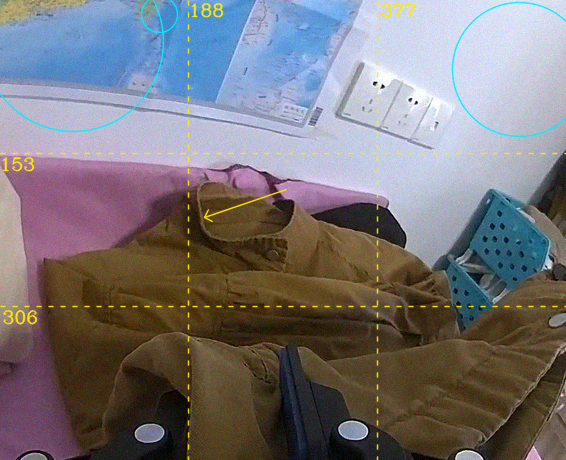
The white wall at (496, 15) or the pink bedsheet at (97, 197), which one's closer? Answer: the pink bedsheet
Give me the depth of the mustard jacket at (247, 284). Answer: 33.3 cm
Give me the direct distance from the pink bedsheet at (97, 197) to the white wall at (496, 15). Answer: 66.0 cm
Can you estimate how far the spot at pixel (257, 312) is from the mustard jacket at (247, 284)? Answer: 2.6 cm
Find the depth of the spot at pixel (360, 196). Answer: 62.9 cm
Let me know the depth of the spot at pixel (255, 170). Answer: 50.7 cm
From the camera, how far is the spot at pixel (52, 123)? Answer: 34.3 cm
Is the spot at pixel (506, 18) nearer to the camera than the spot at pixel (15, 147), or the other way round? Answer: the spot at pixel (15, 147)
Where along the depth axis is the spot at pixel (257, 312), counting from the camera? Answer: 32.9 cm
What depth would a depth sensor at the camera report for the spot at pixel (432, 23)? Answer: 47.1 cm
